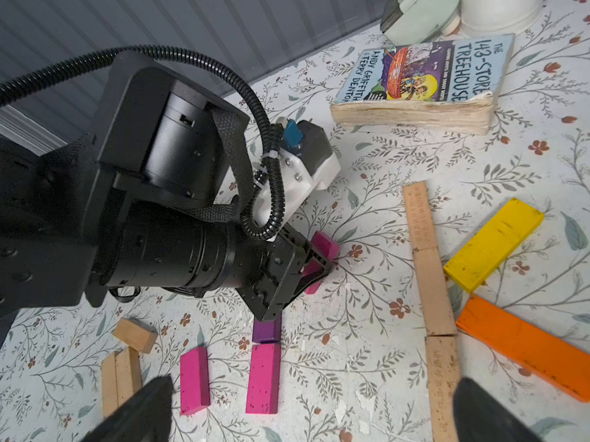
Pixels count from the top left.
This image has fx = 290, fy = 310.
**Should the yellow block located at column 493, row 242 go down or up in the frame in order to reach the orange block located at column 528, row 346?**
down

**With the wrist camera held in place, toward which side should the orange block located at column 528, row 346 be moved to centre it horizontally in the image?**
left

**Considering only horizontal position, should the yellow block located at column 493, row 242 be moved right or left to be centred in the frame?**
left

